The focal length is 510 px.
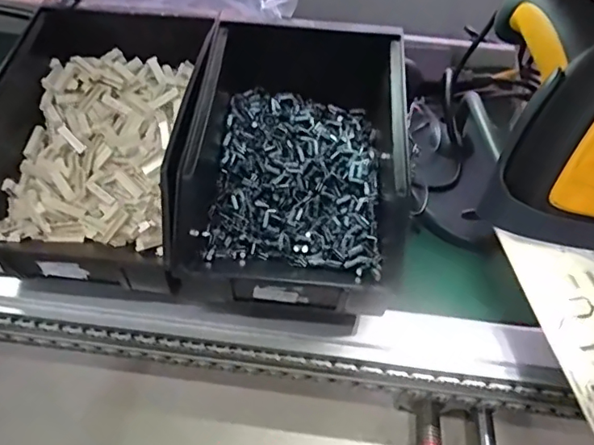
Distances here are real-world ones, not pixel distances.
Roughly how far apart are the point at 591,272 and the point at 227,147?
0.290 m

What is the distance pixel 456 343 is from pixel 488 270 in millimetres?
75

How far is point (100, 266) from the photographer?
0.348 metres

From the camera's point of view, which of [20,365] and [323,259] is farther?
[20,365]

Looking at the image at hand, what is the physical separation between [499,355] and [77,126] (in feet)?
1.286

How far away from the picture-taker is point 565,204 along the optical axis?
24.9 centimetres

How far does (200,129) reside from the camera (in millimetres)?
352

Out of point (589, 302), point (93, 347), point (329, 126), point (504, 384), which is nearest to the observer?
point (589, 302)

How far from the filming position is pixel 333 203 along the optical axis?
0.419 m

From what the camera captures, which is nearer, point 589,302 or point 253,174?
point 589,302

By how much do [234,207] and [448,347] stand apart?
19.8cm

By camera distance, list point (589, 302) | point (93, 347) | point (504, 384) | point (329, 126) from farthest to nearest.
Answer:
point (329, 126), point (93, 347), point (504, 384), point (589, 302)

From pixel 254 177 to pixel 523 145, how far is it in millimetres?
229

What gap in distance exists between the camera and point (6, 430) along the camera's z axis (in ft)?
1.352

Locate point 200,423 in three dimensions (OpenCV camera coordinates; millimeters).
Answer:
(-82, 171, 430)

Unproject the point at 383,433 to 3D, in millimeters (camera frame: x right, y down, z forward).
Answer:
(77, 188, 449)

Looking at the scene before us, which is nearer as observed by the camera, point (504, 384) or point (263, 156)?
point (504, 384)

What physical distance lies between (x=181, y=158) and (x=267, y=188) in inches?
4.31

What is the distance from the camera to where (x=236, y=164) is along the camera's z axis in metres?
0.426

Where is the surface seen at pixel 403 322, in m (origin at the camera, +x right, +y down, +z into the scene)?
(0.083, 0.078, 0.392)

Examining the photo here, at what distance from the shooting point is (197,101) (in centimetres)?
36.6

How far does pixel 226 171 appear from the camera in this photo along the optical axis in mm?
420

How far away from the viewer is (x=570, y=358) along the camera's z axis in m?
0.301
